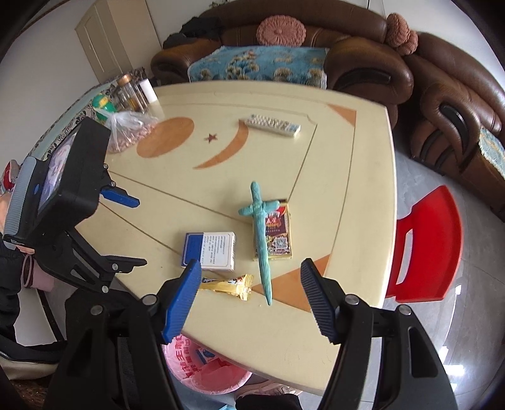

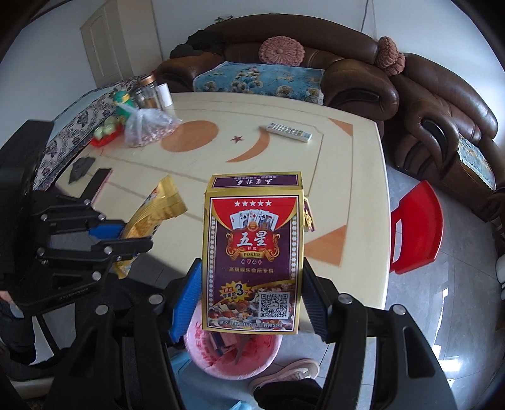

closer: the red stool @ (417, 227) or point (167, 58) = The red stool @ (417, 227)
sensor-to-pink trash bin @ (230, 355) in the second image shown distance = 52.4 cm
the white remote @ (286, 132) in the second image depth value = 54.7 cm
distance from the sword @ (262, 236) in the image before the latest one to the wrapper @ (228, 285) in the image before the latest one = 8.7 cm
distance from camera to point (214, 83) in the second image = 115.6 cm
